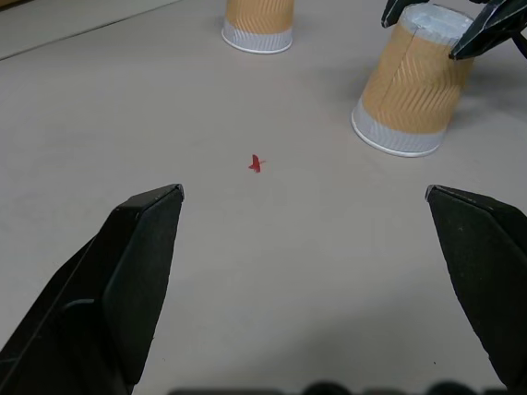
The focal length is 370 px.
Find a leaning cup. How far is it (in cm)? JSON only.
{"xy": [412, 91], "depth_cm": 23.4}
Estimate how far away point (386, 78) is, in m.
0.238
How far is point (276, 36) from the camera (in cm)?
32.8
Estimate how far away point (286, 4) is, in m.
0.319
